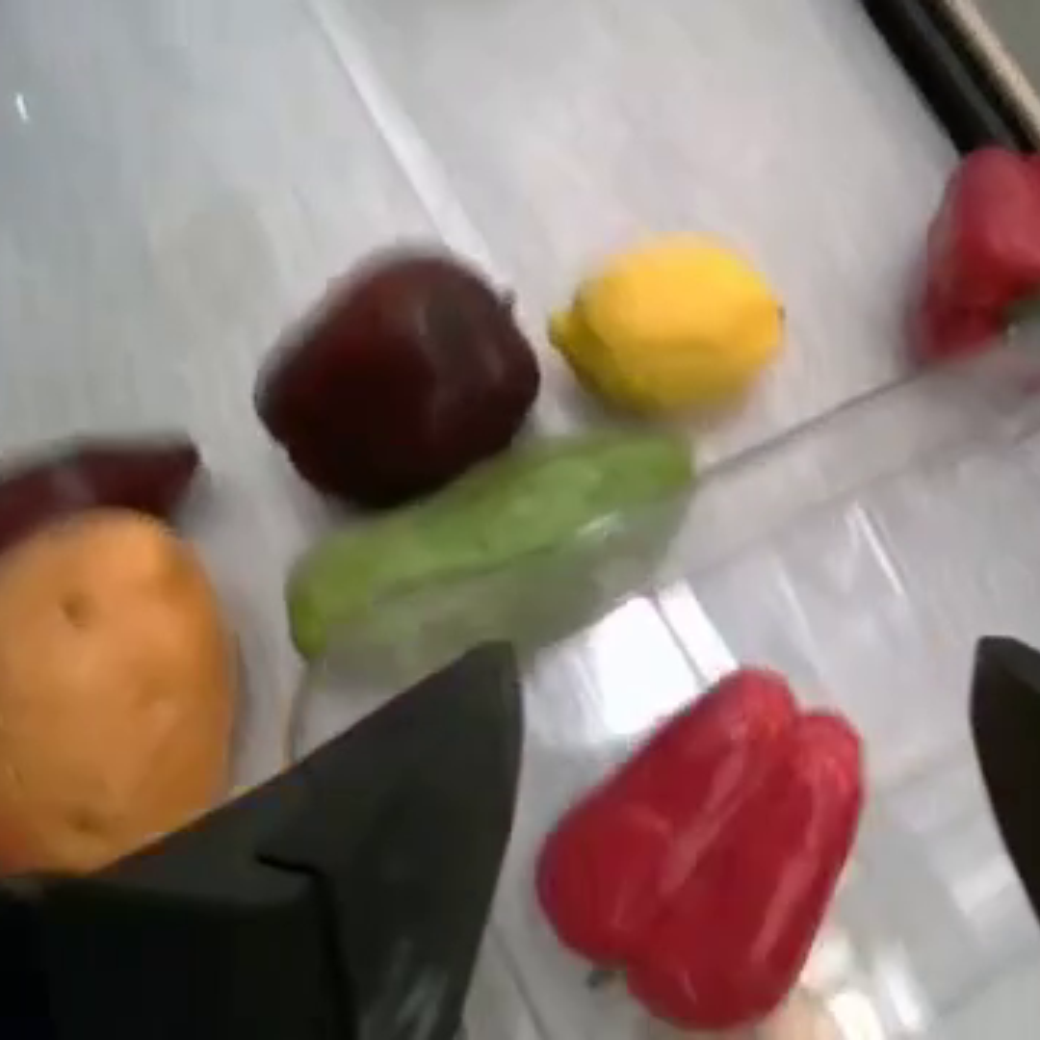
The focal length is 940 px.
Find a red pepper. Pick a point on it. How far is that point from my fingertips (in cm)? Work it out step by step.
Where the fingertips would meet: at (749, 687), depth ≈ 10.9 cm
Red pepper: at (709, 839), depth ≈ 22.0 cm
Forward = object depth - fingertip depth = 22.0 - 10.9 = 11.1 cm
Right of the fingertips ≈ 0.1 cm
Down from the fingertips ≈ 5.5 cm
Total distance = sqrt(forward^2 + right^2 + down^2) = sqrt(11.1^2 + 0.1^2 + 5.5^2) = 12.4 cm
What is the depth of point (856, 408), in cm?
32.6
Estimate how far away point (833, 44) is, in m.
0.37
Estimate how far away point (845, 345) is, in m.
0.33
